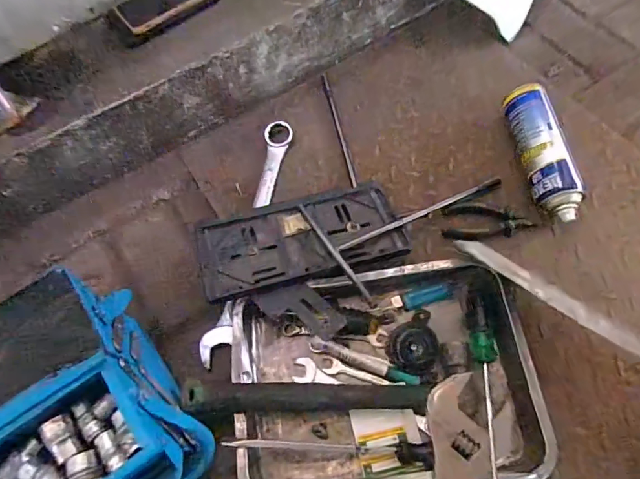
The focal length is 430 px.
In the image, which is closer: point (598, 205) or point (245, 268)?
point (245, 268)

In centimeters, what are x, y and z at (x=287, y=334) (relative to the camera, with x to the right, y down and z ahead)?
(-4.5, 13.0, 58.2)

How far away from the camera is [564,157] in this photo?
61.3cm

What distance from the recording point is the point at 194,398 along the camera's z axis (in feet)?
1.618

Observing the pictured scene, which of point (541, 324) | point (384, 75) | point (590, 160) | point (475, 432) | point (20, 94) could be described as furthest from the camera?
point (384, 75)

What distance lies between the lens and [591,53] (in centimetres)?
77.9

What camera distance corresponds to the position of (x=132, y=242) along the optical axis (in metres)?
0.655

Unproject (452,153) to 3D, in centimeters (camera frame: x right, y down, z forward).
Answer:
(21.6, -13.9, 69.4)

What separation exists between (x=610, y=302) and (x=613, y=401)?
130 mm

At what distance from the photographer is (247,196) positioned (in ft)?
2.240

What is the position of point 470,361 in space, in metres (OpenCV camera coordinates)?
(0.182, 0.148, 0.517)

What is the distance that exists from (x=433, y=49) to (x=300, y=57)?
245 millimetres

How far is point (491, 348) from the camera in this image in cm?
52.0

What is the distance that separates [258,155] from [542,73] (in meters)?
0.526

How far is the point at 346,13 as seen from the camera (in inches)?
28.73

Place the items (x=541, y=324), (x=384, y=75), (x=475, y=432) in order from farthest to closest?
1. (x=384, y=75)
2. (x=541, y=324)
3. (x=475, y=432)

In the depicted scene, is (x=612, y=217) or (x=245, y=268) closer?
(x=245, y=268)

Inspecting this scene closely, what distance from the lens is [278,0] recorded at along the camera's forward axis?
676 millimetres

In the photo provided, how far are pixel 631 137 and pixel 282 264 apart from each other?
23.29 inches

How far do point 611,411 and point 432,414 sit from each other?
0.228 meters

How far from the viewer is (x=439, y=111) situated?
2.436 feet

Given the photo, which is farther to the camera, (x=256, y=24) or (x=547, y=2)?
(x=547, y=2)

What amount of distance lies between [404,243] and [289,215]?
6.65 inches
